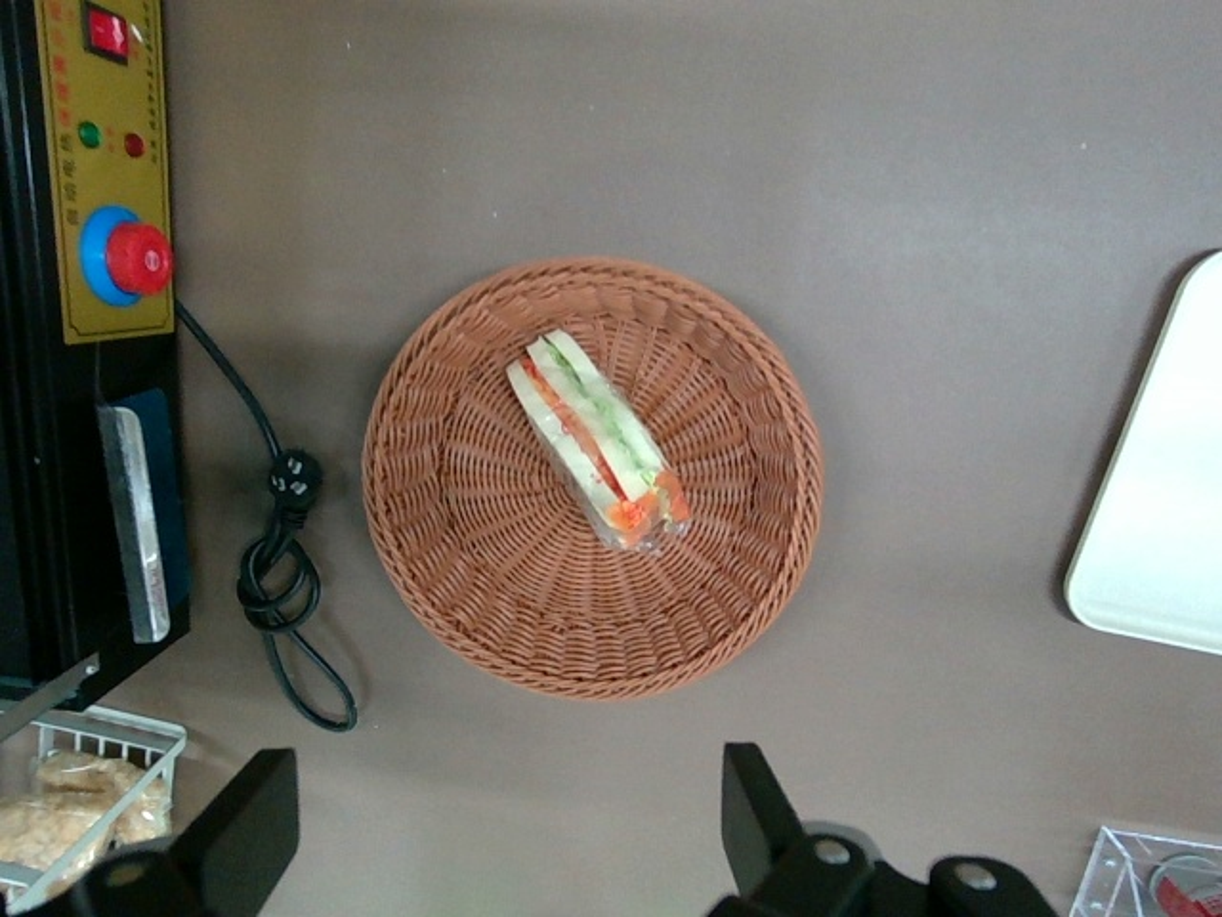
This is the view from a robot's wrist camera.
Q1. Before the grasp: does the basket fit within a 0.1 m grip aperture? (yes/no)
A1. no

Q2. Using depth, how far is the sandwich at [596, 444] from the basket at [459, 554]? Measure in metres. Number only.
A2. 0.157

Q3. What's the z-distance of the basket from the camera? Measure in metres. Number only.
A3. 0.523

